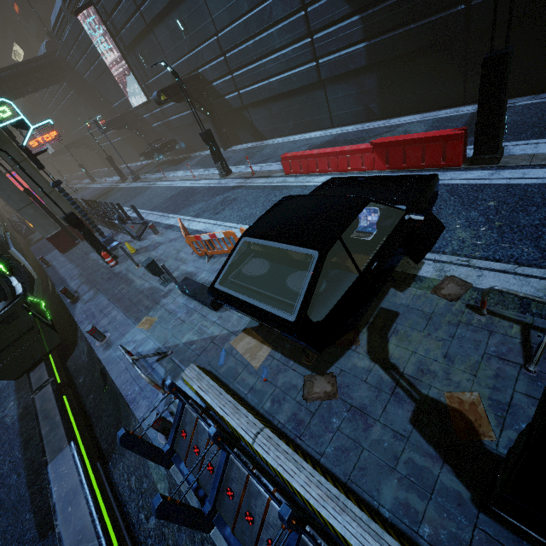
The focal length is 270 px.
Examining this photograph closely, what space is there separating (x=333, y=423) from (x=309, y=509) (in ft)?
3.50

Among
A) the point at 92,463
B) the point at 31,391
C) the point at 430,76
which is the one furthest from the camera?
the point at 430,76

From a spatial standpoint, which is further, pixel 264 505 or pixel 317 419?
pixel 317 419

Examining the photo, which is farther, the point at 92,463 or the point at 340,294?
the point at 92,463

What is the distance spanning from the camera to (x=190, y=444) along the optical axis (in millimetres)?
4098

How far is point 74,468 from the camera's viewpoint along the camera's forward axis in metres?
5.55

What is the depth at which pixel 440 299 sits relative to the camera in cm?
490

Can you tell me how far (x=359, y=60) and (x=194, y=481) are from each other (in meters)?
15.1

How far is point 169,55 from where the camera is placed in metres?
18.8

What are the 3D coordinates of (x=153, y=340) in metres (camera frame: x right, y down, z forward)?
(-3.07, 1.75, 7.05)

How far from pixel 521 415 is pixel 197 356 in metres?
5.47

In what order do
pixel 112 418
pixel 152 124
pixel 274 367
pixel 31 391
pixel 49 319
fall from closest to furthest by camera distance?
1. pixel 274 367
2. pixel 112 418
3. pixel 31 391
4. pixel 49 319
5. pixel 152 124

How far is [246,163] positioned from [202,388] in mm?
14312

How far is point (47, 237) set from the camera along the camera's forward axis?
15.4 meters

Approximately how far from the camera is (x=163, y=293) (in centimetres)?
859

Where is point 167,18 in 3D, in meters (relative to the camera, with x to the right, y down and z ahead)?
(-6.48, -15.65, 16.78)

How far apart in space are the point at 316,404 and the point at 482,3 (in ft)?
42.1

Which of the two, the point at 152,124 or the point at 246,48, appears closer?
the point at 246,48

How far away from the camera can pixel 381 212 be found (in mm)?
4273

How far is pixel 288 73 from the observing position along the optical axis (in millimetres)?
14109

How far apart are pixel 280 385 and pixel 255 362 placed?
76 centimetres

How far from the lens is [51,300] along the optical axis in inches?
538

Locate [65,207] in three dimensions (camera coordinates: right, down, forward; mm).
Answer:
(-11872, -3730, 15602)
